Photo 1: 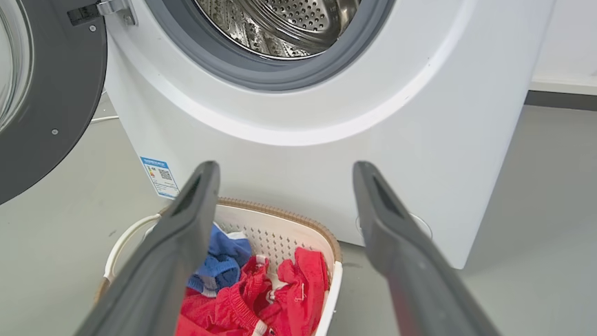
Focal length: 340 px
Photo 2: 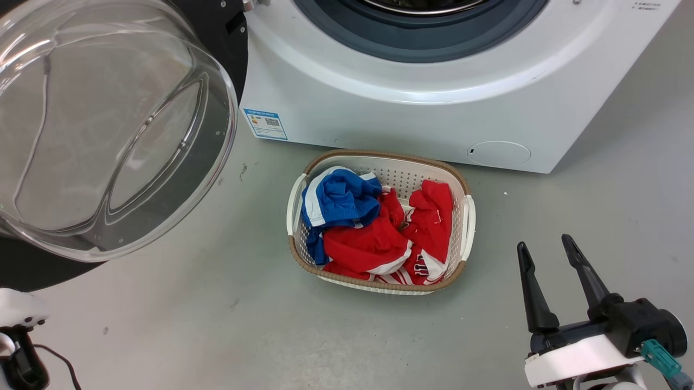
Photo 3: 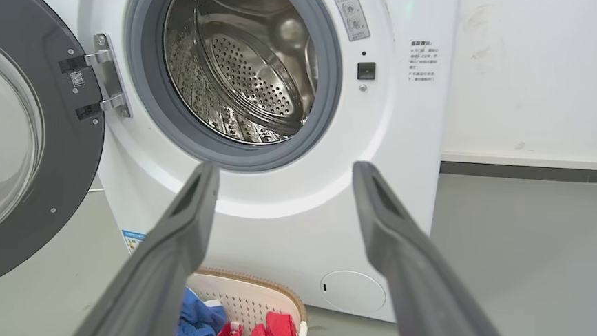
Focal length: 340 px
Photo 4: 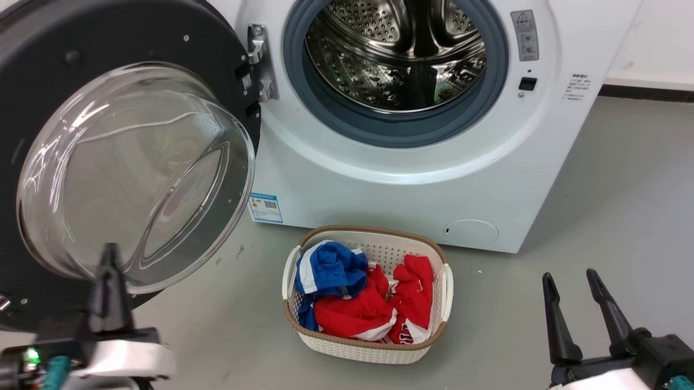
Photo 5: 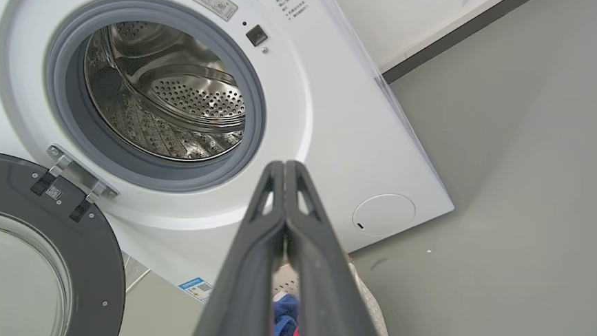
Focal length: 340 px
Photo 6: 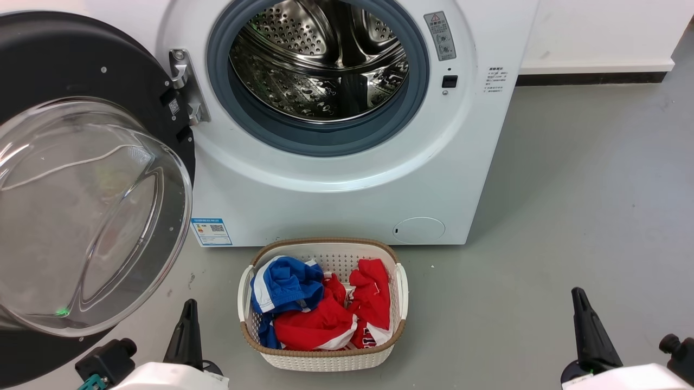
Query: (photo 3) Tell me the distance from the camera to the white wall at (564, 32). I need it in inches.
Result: The range from the camera to the white wall at (564, 32) is 32.7 inches.
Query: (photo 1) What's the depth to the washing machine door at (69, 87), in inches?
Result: The distance from the camera to the washing machine door at (69, 87) is 17.0 inches.
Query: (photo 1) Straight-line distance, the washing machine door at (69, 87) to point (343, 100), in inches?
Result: Between the washing machine door at (69, 87) and point (343, 100), the distance is 14.4 inches.
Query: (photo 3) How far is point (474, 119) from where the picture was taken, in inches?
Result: The camera sees point (474, 119) at a depth of 39.0 inches.
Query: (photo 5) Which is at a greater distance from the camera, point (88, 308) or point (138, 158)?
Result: Of point (88, 308) and point (138, 158), the more distant from the viewpoint is point (138, 158).
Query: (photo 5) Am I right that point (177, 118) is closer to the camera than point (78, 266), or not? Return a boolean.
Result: False
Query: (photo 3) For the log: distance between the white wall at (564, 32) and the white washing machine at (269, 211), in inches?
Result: Taking depth into account, the white wall at (564, 32) and the white washing machine at (269, 211) are 33.5 inches apart.
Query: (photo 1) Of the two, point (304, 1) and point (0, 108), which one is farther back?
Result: Comparing how far point (304, 1) and point (0, 108) are from the camera, the farther is point (304, 1).
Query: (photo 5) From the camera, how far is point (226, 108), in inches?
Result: From the lens, point (226, 108) is about 36.3 inches away.
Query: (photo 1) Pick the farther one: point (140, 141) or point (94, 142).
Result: Between point (140, 141) and point (94, 142), the greater distance from the camera belongs to point (94, 142).
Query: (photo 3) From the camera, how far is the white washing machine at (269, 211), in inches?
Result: The camera's distance to the white washing machine at (269, 211) comes out to 22.7 inches.
